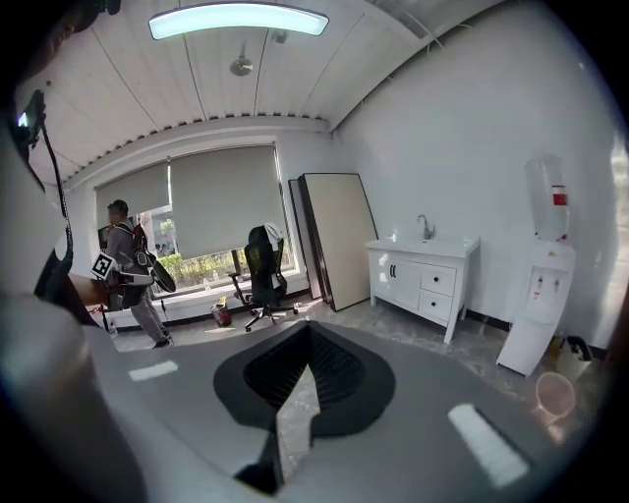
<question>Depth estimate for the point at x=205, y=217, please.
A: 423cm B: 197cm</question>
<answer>B: 197cm</answer>
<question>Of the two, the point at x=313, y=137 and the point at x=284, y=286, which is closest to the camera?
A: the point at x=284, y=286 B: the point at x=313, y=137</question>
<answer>A: the point at x=284, y=286</answer>
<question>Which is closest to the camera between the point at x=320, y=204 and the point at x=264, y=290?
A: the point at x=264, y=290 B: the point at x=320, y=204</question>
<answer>A: the point at x=264, y=290</answer>
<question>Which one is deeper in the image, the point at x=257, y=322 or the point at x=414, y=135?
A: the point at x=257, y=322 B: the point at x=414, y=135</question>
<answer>A: the point at x=257, y=322</answer>
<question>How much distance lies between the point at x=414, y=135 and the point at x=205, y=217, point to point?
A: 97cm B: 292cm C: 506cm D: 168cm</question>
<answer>B: 292cm</answer>
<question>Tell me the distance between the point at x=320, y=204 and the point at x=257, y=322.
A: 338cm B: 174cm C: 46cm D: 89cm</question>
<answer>B: 174cm</answer>
